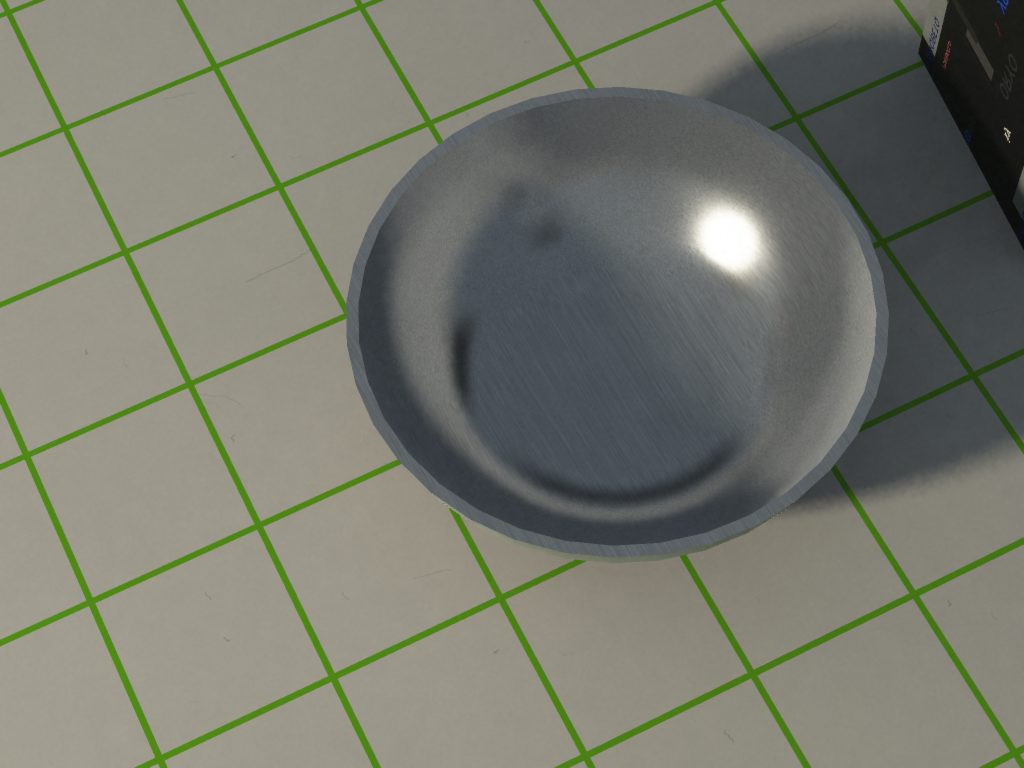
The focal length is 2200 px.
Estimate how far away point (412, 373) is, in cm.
55.6
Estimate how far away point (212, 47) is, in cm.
62.9
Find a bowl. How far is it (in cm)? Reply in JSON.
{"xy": [617, 323], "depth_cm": 57.8}
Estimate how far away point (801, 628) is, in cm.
54.1
